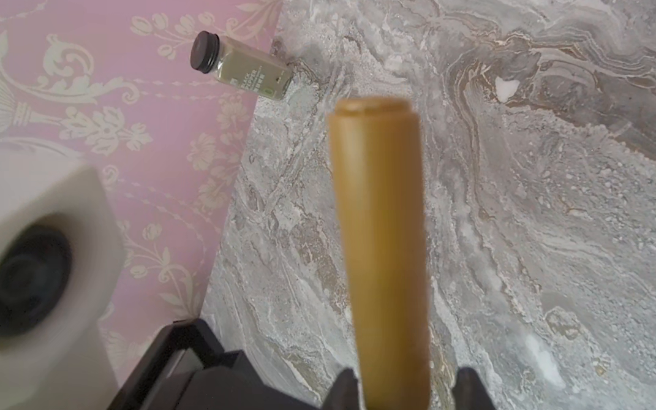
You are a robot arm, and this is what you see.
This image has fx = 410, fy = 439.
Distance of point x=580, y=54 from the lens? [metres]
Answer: 0.245 m
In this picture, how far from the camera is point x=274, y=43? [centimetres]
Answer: 57.1 cm
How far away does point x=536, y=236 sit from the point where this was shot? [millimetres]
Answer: 263 mm
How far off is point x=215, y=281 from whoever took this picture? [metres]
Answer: 0.608 m
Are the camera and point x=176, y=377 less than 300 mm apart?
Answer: yes
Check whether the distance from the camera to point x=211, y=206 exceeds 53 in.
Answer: no
